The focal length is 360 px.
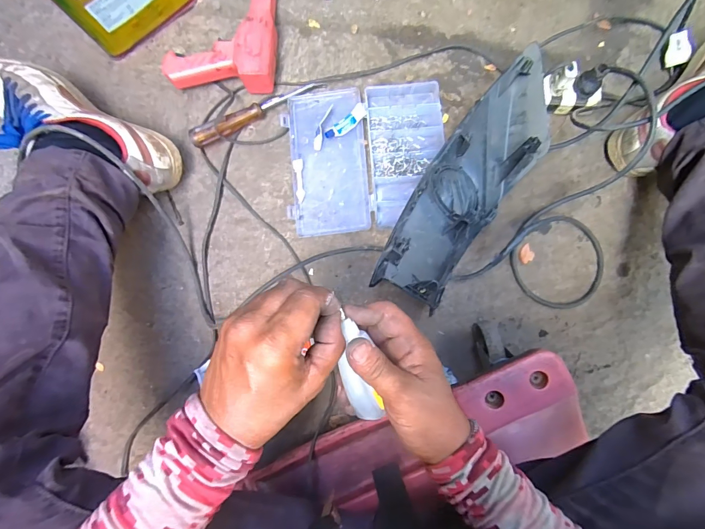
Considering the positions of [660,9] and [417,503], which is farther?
[660,9]

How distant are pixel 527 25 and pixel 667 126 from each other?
254 mm

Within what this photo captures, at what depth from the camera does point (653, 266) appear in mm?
507

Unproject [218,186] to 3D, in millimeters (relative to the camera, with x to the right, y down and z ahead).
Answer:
(-195, -114, 530)

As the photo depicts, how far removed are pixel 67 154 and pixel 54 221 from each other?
0.270ft

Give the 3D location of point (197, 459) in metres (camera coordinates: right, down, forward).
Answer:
(-0.099, 0.125, 0.232)

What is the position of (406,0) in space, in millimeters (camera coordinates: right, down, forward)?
(84, -412, 570)

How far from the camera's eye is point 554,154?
53.5cm

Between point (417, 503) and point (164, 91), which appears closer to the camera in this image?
point (417, 503)

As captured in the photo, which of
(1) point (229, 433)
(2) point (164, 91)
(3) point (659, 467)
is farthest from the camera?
(2) point (164, 91)

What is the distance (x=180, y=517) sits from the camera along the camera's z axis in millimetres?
223

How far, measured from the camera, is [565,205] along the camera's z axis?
52.6 centimetres

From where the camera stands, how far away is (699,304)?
33.1 centimetres

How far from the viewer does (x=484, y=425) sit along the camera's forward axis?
39.4 centimetres

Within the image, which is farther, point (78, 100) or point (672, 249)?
point (78, 100)

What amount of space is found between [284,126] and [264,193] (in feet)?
0.341

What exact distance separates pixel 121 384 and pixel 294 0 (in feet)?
2.055

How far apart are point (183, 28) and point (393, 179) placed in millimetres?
412

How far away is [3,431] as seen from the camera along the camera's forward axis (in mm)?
275

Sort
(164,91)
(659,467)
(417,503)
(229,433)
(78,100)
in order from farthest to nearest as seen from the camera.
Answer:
(164,91) → (78,100) → (417,503) → (659,467) → (229,433)

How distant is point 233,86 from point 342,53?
0.575 feet

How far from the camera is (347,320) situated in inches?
11.68

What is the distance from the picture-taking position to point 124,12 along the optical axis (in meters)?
0.507
